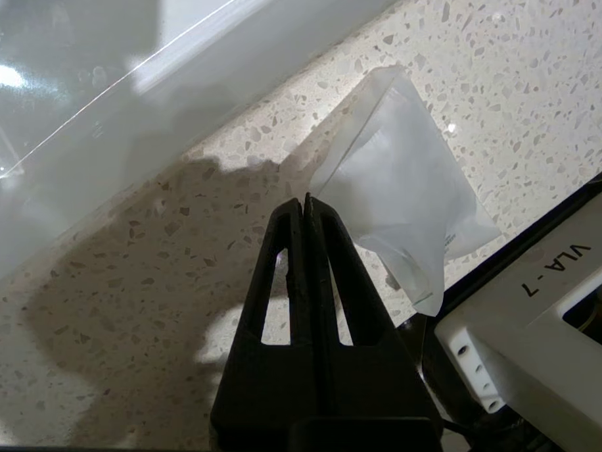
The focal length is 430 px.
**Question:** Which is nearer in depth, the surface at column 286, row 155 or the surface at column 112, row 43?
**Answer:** the surface at column 286, row 155

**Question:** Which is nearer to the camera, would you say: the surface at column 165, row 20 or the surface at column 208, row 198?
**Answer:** the surface at column 208, row 198

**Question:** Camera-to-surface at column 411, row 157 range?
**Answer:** 16.2cm

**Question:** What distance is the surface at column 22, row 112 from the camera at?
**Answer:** 22.0cm

